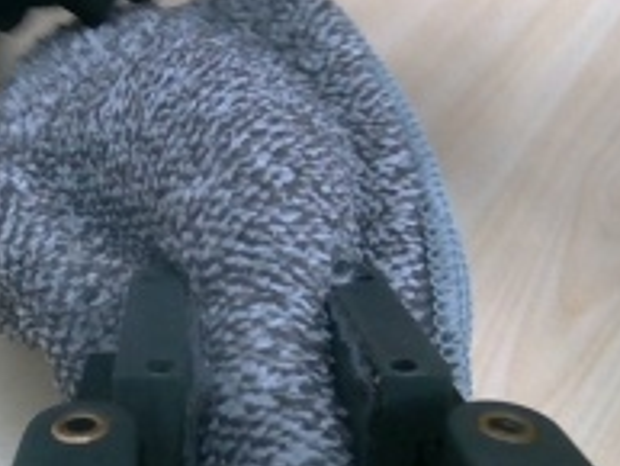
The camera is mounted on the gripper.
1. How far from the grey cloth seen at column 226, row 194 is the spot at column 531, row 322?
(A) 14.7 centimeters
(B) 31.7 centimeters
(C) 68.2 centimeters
A
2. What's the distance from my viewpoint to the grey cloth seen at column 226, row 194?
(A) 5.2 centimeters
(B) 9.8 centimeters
B
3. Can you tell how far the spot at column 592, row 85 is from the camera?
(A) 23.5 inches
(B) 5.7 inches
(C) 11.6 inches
C
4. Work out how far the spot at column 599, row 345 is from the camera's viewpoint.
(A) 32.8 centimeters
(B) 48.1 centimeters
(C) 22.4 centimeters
C
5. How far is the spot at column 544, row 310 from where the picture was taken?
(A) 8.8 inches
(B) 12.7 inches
A
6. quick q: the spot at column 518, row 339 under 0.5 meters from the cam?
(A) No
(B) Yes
B
